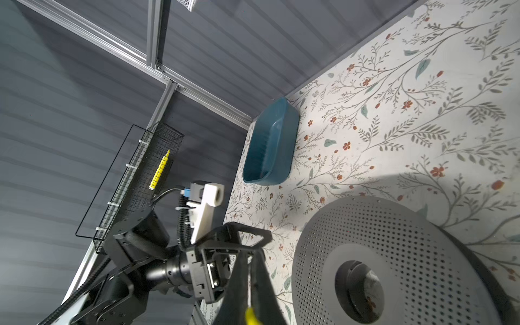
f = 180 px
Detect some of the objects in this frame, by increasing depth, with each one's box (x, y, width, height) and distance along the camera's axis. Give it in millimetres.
1. gray perforated round disc: [292, 196, 208, 129], 159 mm
2. yellow bottle: [149, 149, 21, 41], 550 mm
3. blue plastic bin: [243, 98, 56, 88], 590 mm
4. black wire basket: [92, 122, 92, 131], 646 mm

